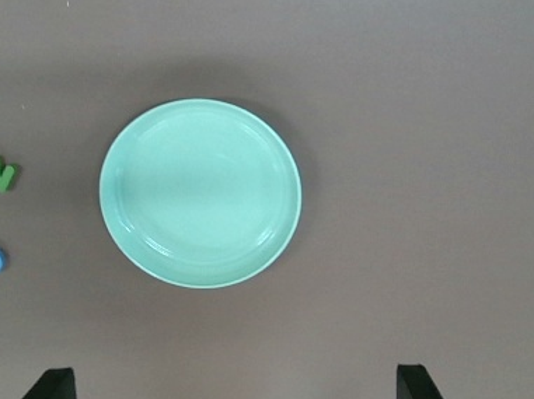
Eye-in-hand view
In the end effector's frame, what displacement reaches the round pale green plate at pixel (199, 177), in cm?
5.9 left, 1.6 up, 39.3 forward
